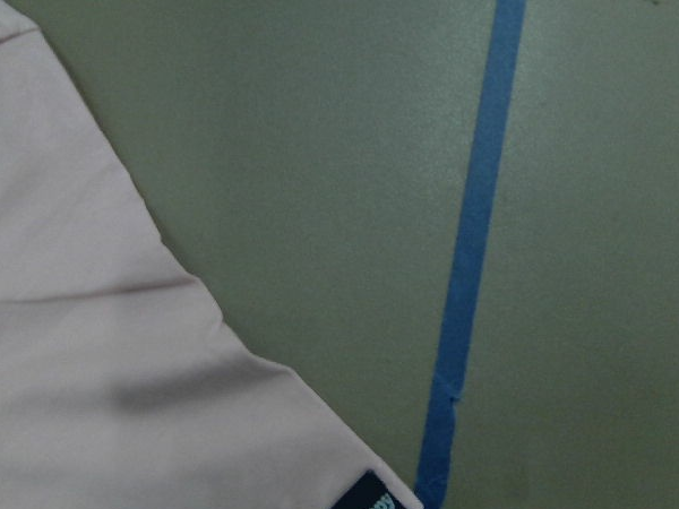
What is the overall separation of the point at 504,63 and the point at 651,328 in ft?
0.337

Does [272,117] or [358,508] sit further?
[272,117]

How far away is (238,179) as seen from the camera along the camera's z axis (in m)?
0.181

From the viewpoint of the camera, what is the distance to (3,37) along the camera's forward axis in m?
0.189

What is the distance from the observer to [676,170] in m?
0.178

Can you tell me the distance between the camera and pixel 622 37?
0.607 feet

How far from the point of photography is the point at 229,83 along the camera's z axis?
0.186m

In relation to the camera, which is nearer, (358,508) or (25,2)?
(358,508)

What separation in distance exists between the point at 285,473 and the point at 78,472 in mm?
67

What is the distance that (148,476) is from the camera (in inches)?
6.64

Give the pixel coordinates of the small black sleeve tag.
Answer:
(367, 508)

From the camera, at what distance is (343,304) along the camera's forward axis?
0.175 m

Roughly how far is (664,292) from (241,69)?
0.163 metres

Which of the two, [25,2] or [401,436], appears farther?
[25,2]

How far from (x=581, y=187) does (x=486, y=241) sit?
0.124 ft

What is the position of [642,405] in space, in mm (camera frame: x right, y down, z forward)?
(98, 49, 168)

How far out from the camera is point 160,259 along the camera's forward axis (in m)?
0.178

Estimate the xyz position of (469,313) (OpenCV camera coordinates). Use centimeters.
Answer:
(4.3, 2.0, 17.3)
